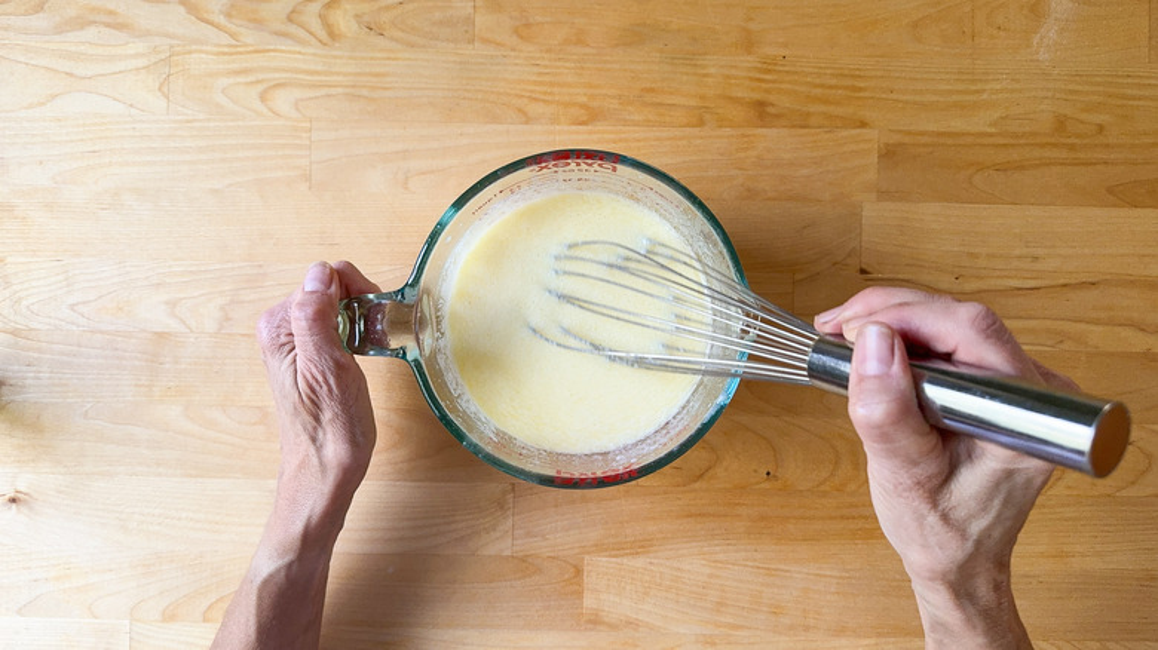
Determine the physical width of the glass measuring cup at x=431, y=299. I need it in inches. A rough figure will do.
Approximately 6 inches.
